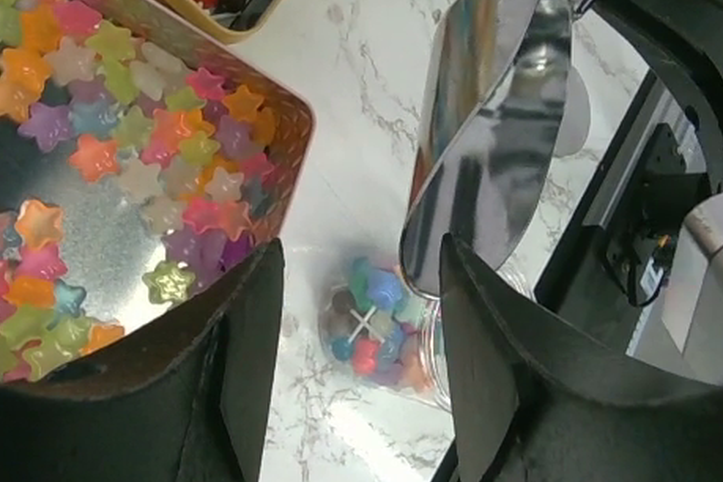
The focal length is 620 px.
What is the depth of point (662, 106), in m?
0.671
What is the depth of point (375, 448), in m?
0.397
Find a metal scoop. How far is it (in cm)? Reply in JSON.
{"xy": [493, 104], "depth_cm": 16.6}
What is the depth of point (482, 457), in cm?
9.3
